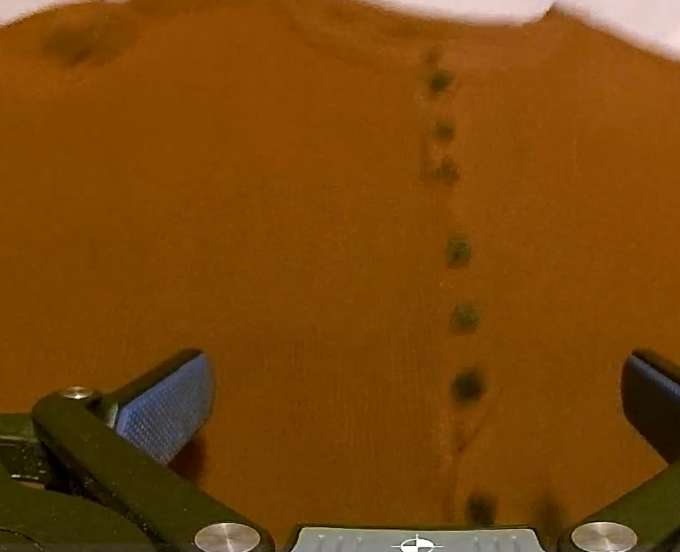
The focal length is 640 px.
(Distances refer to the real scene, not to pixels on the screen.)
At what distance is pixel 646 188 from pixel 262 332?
0.190 meters

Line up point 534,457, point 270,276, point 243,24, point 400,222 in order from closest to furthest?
point 534,457 → point 270,276 → point 400,222 → point 243,24

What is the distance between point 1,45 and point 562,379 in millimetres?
312

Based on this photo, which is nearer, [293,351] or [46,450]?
[46,450]

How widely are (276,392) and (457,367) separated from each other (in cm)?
5.9

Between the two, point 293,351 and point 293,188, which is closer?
point 293,351

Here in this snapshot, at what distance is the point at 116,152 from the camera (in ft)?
0.814

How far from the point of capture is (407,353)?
206 mm

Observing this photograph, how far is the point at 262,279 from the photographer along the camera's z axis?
8.53 inches

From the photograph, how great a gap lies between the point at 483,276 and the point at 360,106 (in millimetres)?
106

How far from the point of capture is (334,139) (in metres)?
0.270

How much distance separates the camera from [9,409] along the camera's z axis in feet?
0.566

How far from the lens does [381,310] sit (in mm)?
216

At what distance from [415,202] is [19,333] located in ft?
0.510

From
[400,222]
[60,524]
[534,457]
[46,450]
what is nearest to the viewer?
[60,524]

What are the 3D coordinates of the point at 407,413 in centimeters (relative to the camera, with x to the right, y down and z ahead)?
(2.0, 4.2, 19.2)

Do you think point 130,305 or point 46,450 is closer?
point 46,450

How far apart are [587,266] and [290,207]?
11.8 cm

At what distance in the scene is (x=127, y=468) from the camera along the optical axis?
0.079 m

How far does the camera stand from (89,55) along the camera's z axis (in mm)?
301

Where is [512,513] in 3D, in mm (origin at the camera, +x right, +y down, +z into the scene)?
(48, 71, 174)

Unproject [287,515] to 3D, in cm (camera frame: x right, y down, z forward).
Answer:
(-1.5, 6.6, 16.7)

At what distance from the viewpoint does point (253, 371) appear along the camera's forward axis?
19.3 centimetres
